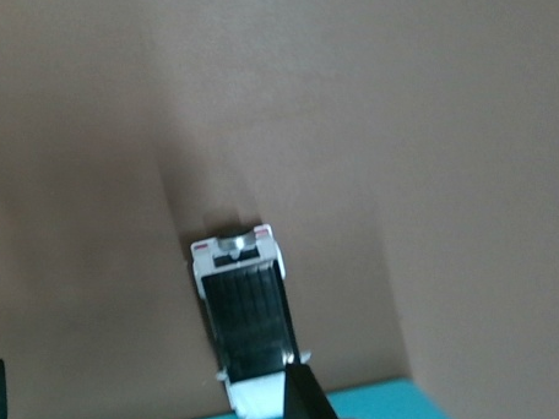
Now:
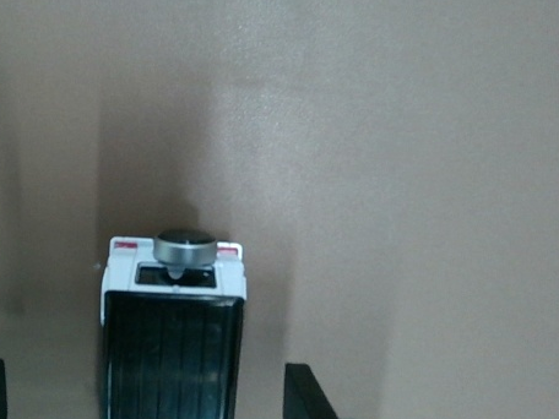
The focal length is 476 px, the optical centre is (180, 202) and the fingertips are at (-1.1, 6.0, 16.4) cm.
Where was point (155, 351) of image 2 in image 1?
[237, 302]
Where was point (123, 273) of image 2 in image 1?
[205, 264]
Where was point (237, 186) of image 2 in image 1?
[256, 189]
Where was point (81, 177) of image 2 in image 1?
[159, 211]
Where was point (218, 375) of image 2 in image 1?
[277, 305]
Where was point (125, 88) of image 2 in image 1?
[170, 152]
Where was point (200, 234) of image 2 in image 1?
[242, 227]
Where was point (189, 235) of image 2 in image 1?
[236, 230]
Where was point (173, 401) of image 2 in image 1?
[255, 326]
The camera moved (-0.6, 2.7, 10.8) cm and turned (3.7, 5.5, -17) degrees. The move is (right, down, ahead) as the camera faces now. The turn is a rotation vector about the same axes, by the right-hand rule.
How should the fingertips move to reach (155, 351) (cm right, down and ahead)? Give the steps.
In image 1: (237, 302)
Lens distortion: small
Without the rotation = (237, 302) rotated by (-3.7, -5.5, 17) degrees = (156, 339)
Parallax in y = 339 − 351 = -12 px
Pixels from centre = 339 − 202 = 137 px
Depth = (focal length × move down − pixels from centre × move ahead) ÷ parallax = (476 × 2.7 − 137 × 10.8) ÷ (-12) = (1285.2 − 1479.6) ÷ (-12) = -194.4 ÷ (-12) = 16.2 cm
Right of the camera = (x − centre x) × depth ÷ focal length = (155 − 180) × 16.2 ÷ 476 = -0.9 cm
Down from the camera = (y − centre y) × depth ÷ focal length = (351 − 202) × 16.2 ÷ 476 = 5.1 cm
Offset = (right, down, depth) − fingertips = (-0.9, 5.1, 16.2) − (-1.1, 6.0, 16.4) = (0.2, -0.9, -0.2) cm
Between the fingers? maybe
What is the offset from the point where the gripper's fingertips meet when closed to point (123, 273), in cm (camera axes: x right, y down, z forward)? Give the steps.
In image 1: (205, 264)
Lens distortion: small
Without the rotation = (205, 264) rotated by (-3.7, -5.5, 17) degrees = (136, 293)
Parallax in y = 293 − 273 = 20 px
Pixels from centre = 293 − 202 = 91 px
Depth = (focal length × move down − pixels from centre × move ahead) ÷ parallax = (476 × 2.7 − 91 × 10.8) ÷ 20 = (1285.2 − 982.8) ÷ 20 = 302.4 ÷ 20 = 15.1 cm
Right of the camera = (x − centre x) × depth ÷ focal length = (123 − 180) × 15.1 ÷ 476 = -1.8 cm
Down from the camera = (y − centre y) × depth ÷ focal length = (273 − 202) × 15.1 ÷ 476 = 2.3 cm
Offset = (right, down, depth) − fingertips = (-1.8, 2.3, 15.1) − (-1.1, 6.0, 16.4) = (-0.7, -3.7, -1.3) cm
Between the fingers? no
